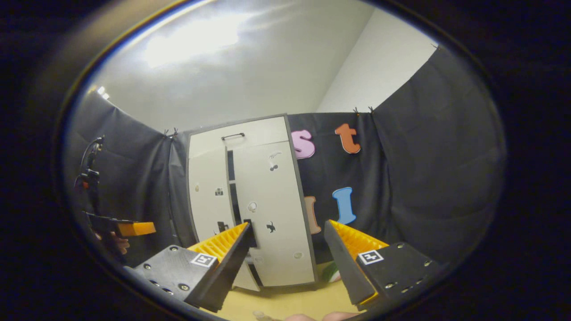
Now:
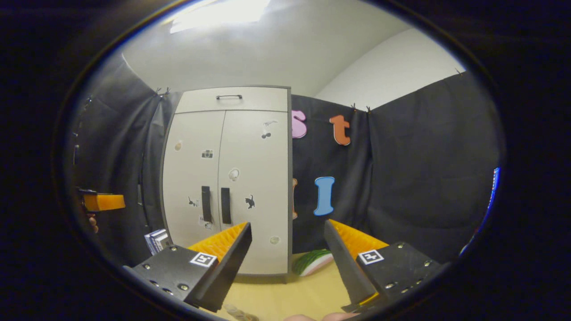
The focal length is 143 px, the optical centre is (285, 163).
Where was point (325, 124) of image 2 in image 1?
[332, 137]
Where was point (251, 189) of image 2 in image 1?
[270, 217]
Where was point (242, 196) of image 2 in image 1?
[263, 223]
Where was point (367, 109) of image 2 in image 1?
[370, 109]
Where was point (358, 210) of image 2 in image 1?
[381, 213]
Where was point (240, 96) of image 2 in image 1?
[242, 134]
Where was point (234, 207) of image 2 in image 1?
[258, 234]
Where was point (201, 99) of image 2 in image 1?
[208, 142]
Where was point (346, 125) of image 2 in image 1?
[352, 132]
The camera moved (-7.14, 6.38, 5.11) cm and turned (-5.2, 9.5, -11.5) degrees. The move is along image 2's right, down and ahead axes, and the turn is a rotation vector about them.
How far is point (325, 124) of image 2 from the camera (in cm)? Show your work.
In image 1: (332, 137)
Lens distortion: too large to triangulate
Depth by eye ≈ 100.7 cm
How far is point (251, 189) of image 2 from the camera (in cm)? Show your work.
In image 1: (270, 217)
Lens distortion: too large to triangulate
Depth by eye ≈ 48.0 cm
